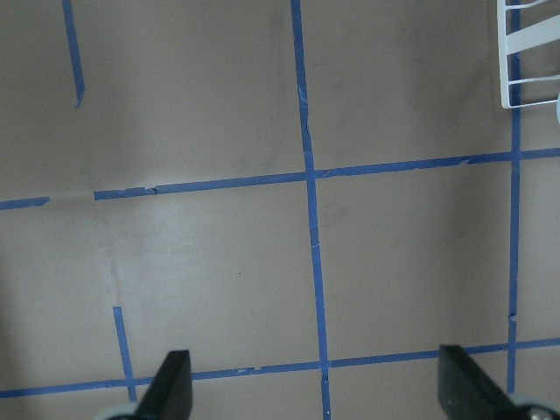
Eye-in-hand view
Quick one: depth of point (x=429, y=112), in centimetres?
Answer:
45.7
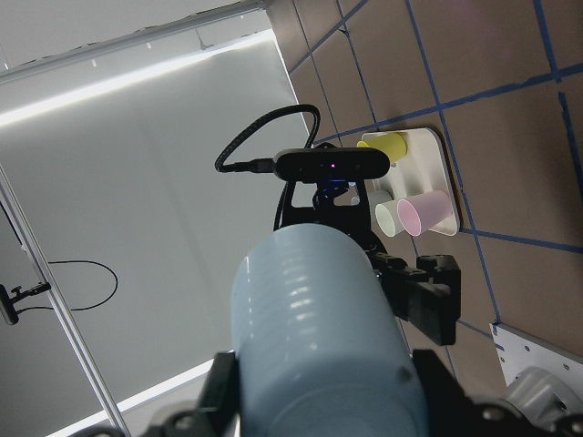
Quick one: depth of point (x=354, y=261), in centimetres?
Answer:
17.8
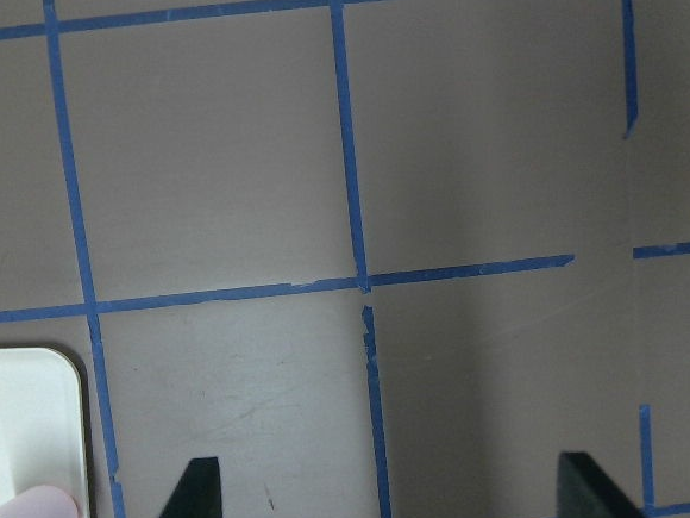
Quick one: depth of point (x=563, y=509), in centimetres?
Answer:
14.1
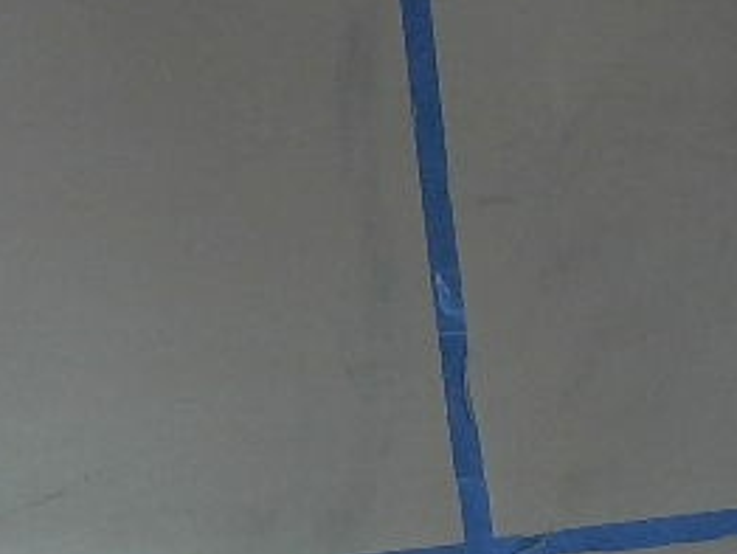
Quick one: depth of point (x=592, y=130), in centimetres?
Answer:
44.8
